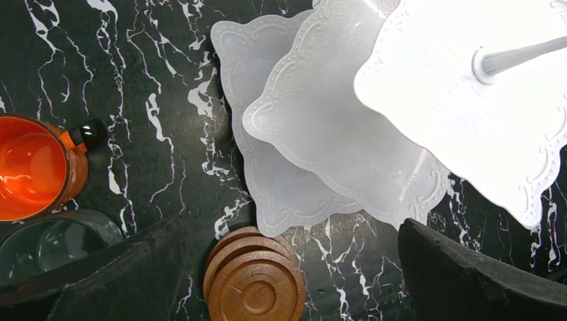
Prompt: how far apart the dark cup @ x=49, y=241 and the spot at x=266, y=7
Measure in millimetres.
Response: Straight line: 348 millimetres.

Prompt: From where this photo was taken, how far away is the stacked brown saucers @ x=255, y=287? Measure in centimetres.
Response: Depth: 39.9 centimetres.

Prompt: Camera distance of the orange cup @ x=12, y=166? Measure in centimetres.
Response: It's 35.7 centimetres away.

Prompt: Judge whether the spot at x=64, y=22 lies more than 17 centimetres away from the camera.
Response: Yep.

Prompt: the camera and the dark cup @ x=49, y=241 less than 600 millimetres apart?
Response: Yep.

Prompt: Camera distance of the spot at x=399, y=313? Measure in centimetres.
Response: 48.3 centimetres from the camera.

